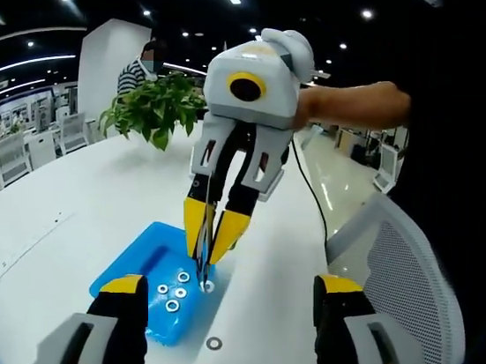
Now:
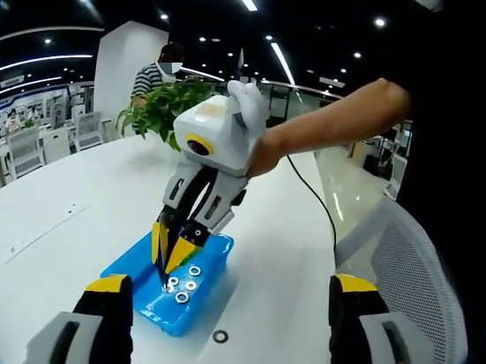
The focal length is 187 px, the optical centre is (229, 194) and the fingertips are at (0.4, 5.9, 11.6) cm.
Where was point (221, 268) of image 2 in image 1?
[210, 273]
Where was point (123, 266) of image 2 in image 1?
[115, 275]
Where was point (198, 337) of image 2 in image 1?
[192, 345]
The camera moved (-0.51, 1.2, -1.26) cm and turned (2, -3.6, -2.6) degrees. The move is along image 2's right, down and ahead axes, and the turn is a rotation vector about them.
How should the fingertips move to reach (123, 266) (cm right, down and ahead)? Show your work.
In image 1: (115, 275)
Lens distortion: too large to triangulate
Depth ≈ 21.2 cm
Right of the camera ≈ -14.5 cm
Down from the camera ≈ 9.8 cm
Offset = (right, down, depth) - fingertips = (-14.5, 9.8, 21.2) - (0.4, 5.9, 11.6) = (-14.9, 3.9, 9.6) cm
If I closed now, would that point be between the fingertips? no
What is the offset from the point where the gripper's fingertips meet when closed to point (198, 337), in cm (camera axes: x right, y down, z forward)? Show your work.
In image 1: (192, 345)
Lens distortion: too large to triangulate
Depth ≈ 17.8 cm
Right of the camera ≈ -3.8 cm
Down from the camera ≈ 17.5 cm
Offset = (right, down, depth) - fingertips = (-3.8, 17.5, 17.8) - (0.4, 5.9, 11.6) = (-4.2, 11.6, 6.2) cm
If I closed now, would that point be between the fingertips? no
